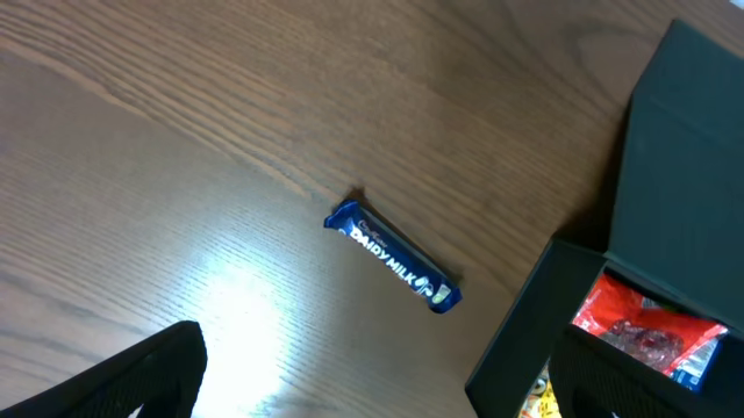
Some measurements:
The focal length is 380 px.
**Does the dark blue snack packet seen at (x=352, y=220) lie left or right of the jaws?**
Left.

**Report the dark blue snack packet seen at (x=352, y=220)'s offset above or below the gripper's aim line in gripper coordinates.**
3.3 in down.

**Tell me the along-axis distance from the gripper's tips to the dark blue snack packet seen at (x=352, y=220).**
8.9 in.

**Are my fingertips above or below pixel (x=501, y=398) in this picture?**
Above.

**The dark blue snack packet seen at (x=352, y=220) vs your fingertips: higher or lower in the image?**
Higher.

